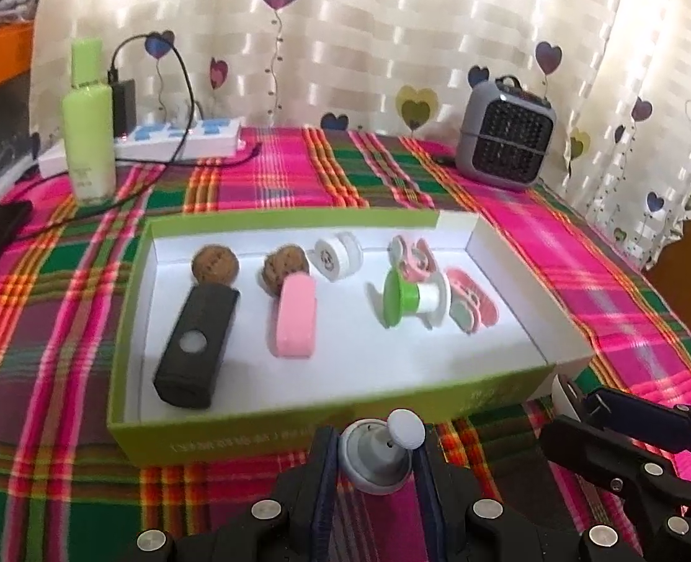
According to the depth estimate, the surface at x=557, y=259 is 32.9 centimeters from the camera.
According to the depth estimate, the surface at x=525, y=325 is 23.4 centimeters from the camera.
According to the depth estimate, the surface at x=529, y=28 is 50.3 centimeters from the camera.
